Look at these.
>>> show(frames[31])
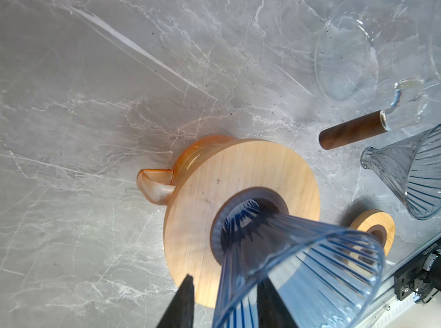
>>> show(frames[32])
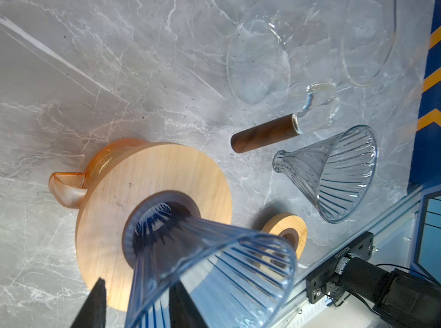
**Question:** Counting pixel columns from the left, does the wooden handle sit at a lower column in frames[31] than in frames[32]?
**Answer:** no

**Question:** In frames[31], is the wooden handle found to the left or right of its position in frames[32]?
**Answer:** right

